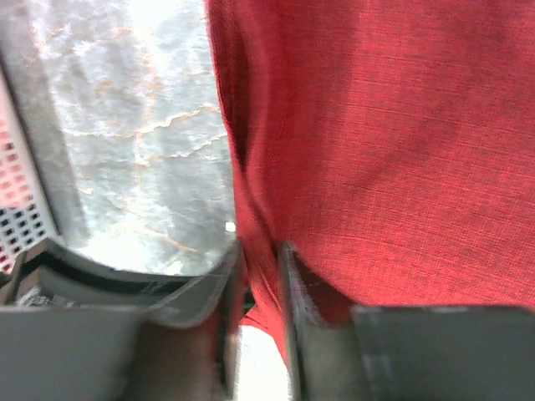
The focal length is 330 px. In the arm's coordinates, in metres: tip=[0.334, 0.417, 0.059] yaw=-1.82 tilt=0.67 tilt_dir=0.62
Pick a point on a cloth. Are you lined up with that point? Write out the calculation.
Cloth: pixel (379, 116)
Spot straight below the gripper: (291, 219)
Error right in the picture ≈ 0.037 m
Error up in the picture ≈ 0.056 m
Picture right, in the arm's axes = (cos(yaw), sin(yaw)) = (cos(-1.82), sin(-1.82)) = (-0.247, -0.969)
Picture up, in the arm's axes = (-sin(yaw), cos(yaw)) = (0.969, -0.247)
Move = error right × picture right + error up × picture up = 0.037 × (-0.247, -0.969) + 0.056 × (0.969, -0.247) = (0.045, -0.050) m
New position = tip + move = (0.334, 0.417) + (0.045, -0.050) = (0.379, 0.367) m
Length of the move = √(0.045² + (-0.050)²) = 0.067 m
Lined up (within 0.02 m)? 0.067 ≥ 0.02, so no
